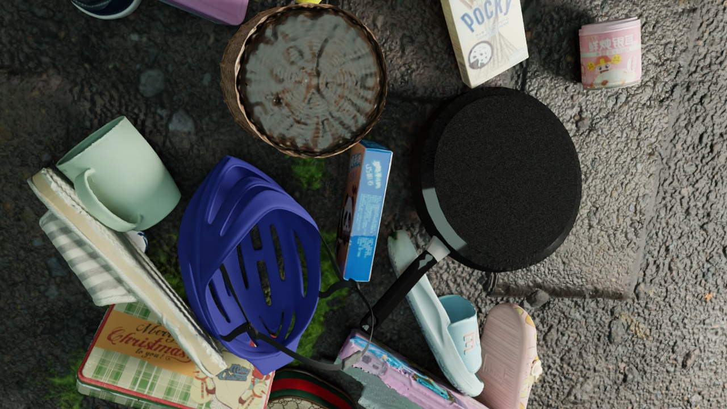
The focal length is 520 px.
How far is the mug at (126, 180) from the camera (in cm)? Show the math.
Opposite edges: (89, 135), (152, 225)
Actual size ≈ 11.5 cm
Apparent size = sqrt((152 - 89)^2 + (225 - 135)^2) = 110 px
Distance from the camera = focal length * actual size / apparent size = 520 * 11.5 / 110 = 54.4 cm
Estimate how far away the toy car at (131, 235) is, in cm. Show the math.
Opposite edges: (80, 247), (148, 242)
Actual size ≈ 7.8 cm
Apparent size = sqrt((148 - 80)^2 + (247 - 242)^2) = 68 px
Distance from the camera = focal length * actual size / apparent size = 520 * 7.8 / 68 = 59.6 cm
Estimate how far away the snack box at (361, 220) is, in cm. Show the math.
Opposite edges: (371, 141), (349, 279)
Actual size ≈ 16.4 cm
Apparent size = sqrt((371 - 349)^2 + (279 - 141)^2) = 140 px
Distance from the camera = focal length * actual size / apparent size = 520 * 16.4 / 140 = 60.9 cm
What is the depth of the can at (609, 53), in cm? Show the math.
Opposite edges: (609, 21), (609, 88)
Actual size ≈ 8.1 cm
Apparent size = 88 - 21 = 67 px
Distance from the camera = focal length * actual size / apparent size = 520 * 8.1 / 67 = 62.9 cm
